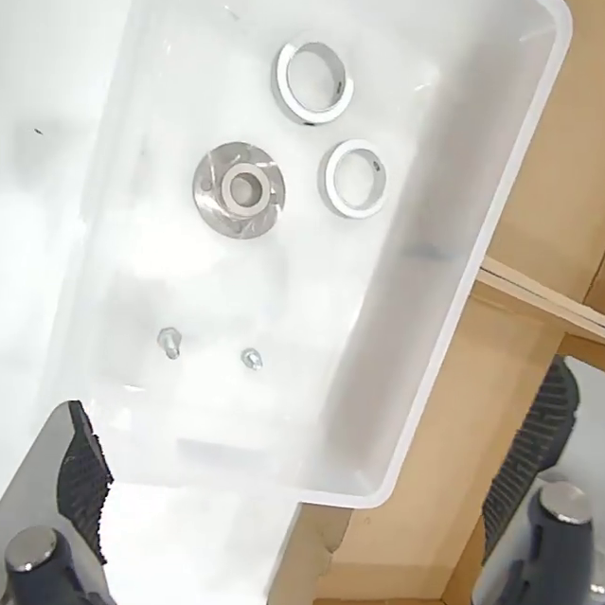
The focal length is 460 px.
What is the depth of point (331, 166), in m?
0.289
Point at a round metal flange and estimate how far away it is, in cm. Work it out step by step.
Position in the image: (236, 184)
Edge pixels: (239, 142), (239, 239)
Span in pixels = 239 - 142 = 97 px
Physical span: about 5.6 cm
Distance = focal length * physical span / span in pixels = 460 * 5.6 / 97 = 26.6 cm
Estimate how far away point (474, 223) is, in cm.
25.3
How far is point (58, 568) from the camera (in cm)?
7.5
